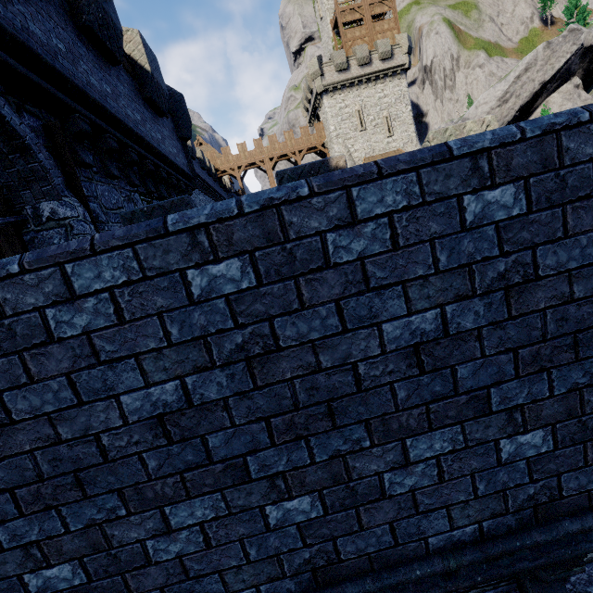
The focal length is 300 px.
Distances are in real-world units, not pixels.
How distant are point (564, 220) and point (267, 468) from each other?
86.2 inches

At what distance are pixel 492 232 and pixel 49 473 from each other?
282cm

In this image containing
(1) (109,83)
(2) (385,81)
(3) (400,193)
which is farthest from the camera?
(2) (385,81)

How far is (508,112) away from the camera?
35625 mm

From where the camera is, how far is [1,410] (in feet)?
5.28

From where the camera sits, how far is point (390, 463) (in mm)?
1818

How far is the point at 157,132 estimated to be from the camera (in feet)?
31.2

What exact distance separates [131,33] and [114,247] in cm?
1098

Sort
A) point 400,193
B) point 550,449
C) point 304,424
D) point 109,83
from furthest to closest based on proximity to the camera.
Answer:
point 109,83, point 550,449, point 304,424, point 400,193

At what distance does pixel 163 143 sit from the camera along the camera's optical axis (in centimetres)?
988

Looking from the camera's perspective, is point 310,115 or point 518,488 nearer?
point 518,488

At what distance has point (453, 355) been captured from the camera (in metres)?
1.72

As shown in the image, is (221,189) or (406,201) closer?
(406,201)

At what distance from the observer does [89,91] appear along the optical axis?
5.83 m

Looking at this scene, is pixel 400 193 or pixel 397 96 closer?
pixel 400 193

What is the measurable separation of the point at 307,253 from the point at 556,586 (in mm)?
3576

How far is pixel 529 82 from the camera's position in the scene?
33.8 meters

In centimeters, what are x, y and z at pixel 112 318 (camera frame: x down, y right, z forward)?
(11, -97, 156)

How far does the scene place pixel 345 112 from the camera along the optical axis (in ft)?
112

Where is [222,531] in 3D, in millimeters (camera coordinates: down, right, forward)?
(1447, -454, 1826)

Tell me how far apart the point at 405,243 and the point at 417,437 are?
1172 millimetres

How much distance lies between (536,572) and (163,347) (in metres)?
3.31

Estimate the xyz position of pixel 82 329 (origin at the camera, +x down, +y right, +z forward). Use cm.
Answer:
(17, -113, 156)
